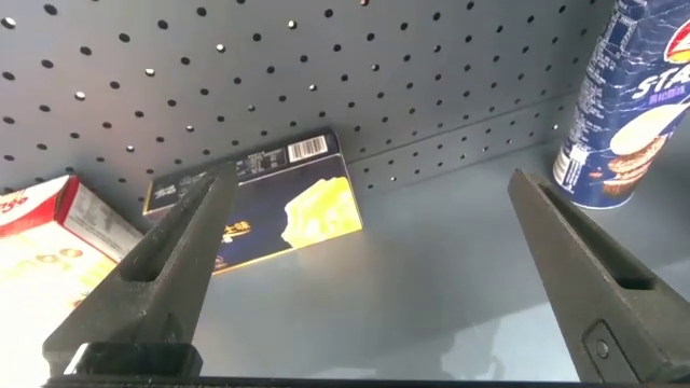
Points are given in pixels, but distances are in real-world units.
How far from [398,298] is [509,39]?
0.746 feet

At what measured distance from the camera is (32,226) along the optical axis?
0.237 metres

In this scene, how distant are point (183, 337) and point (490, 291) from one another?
26.0cm

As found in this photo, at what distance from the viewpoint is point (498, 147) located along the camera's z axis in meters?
0.362

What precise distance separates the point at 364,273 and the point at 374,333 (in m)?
0.055

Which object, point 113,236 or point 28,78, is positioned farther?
point 113,236

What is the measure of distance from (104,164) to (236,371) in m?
0.196

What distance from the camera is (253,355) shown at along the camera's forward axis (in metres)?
0.291

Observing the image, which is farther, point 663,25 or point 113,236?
point 113,236

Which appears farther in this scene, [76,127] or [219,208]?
[76,127]

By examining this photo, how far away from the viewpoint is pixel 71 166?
0.892 ft

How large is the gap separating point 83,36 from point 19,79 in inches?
2.06

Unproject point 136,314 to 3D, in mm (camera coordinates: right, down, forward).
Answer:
(-41, 23, 69)

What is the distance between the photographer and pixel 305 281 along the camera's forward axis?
0.326 m

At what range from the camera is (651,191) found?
0.312m

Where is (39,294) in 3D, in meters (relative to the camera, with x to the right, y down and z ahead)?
(-0.250, 0.080, 0.285)

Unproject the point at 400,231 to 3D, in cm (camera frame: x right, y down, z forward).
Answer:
(5.3, 3.3, 34.0)

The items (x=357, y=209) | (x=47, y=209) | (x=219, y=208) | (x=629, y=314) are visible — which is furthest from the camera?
(x=357, y=209)

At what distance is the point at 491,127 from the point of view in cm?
34.0

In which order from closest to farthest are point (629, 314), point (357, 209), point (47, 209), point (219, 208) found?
point (629, 314)
point (219, 208)
point (47, 209)
point (357, 209)

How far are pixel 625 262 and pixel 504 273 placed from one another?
9.01 inches

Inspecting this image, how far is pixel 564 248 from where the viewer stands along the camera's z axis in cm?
9.1

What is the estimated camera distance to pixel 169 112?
26.2 centimetres
